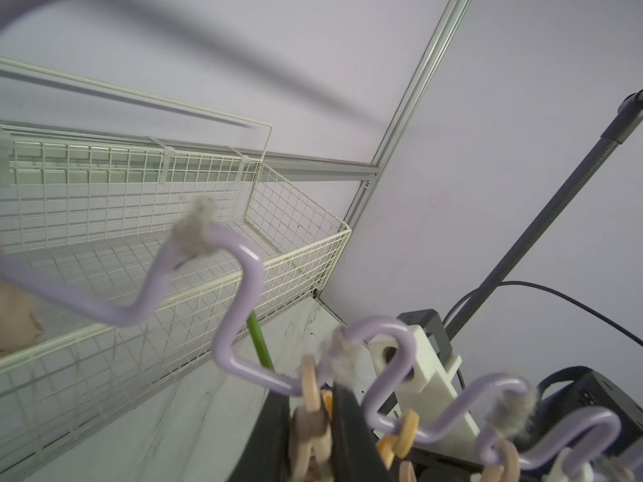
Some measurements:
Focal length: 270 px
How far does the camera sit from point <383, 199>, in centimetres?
~72.4 cm

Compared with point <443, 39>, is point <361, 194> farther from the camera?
Yes

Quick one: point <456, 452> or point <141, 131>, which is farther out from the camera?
Point <141, 131>

